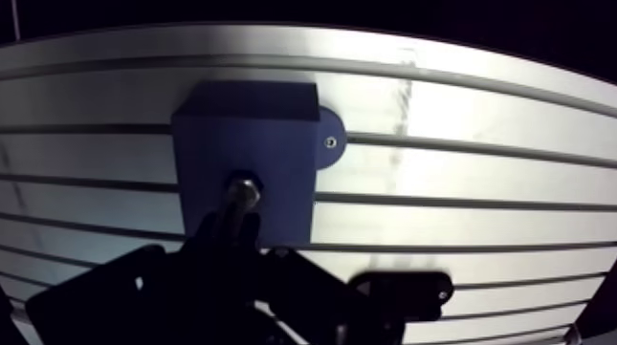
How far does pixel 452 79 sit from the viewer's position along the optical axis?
0.235 m

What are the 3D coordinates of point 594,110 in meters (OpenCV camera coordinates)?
(0.246, -0.055, 0.241)

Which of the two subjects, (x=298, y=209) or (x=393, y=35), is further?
(x=393, y=35)

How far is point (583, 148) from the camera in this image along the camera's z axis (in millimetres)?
255

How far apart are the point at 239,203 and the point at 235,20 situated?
12.3 cm

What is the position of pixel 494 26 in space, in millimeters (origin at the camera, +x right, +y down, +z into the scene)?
(130, -103, 218)

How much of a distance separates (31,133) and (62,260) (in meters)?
0.149

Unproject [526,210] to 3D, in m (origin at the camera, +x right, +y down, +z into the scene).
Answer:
(0.196, 0.033, 0.287)

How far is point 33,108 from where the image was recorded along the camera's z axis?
235mm

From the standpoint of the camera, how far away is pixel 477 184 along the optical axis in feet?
0.892

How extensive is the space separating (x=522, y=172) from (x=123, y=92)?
0.316 m

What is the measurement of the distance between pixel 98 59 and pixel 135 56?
0.097ft

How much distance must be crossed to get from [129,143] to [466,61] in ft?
0.820

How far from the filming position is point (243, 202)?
0.178 metres

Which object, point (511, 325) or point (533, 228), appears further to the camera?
point (511, 325)

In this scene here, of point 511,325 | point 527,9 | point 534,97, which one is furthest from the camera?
point 511,325

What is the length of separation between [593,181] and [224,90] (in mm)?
331

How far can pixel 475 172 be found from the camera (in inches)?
10.48

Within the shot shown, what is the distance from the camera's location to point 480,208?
0.285 m

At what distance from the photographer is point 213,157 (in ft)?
0.595

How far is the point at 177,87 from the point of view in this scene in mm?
234

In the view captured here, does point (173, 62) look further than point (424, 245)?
No

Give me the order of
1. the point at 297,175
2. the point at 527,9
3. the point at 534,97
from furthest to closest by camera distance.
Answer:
the point at 534,97, the point at 527,9, the point at 297,175
